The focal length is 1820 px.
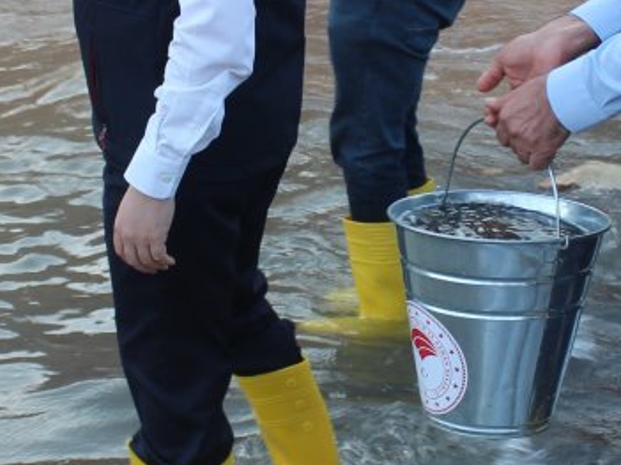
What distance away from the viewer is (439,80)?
784 centimetres

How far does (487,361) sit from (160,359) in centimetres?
60

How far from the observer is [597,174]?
6.22m

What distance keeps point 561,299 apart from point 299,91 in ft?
2.00

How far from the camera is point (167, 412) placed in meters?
3.18

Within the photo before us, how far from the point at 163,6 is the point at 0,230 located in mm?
3069

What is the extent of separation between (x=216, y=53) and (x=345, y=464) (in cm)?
154

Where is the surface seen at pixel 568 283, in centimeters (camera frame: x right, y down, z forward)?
(47, 9, 328)

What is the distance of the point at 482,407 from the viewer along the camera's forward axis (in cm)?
334

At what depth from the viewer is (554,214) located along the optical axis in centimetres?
335

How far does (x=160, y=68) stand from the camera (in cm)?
296

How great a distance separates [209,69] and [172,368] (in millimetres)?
629

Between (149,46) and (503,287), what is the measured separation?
766mm

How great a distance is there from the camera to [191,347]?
10.3 feet

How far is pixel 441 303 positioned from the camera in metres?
3.26

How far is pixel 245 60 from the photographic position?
109 inches

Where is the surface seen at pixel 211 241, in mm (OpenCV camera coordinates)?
(-164, 14, 3018)

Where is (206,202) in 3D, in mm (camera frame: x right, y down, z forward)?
(-171, -50, 2976)
